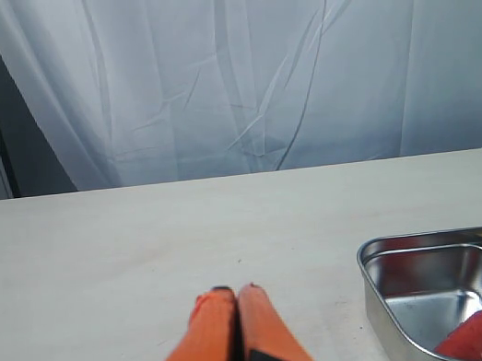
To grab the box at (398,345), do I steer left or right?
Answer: right
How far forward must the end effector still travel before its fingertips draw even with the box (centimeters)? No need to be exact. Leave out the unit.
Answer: 17
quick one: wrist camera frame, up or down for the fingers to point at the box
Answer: down
